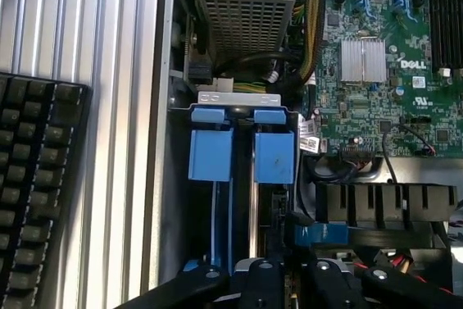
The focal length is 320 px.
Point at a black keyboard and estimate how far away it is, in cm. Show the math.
Pixel: (43, 111)
Opposite edges: (45, 80), (45, 293)
Span in the image = 293 - 80 = 213 px
Actual span ≈ 19.0 cm
Distance from the camera = focal length × actual span / span in the image = 320 × 19.0 / 213 = 28.5 cm
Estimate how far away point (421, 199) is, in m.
0.232
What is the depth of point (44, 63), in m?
0.325
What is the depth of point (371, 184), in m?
0.239
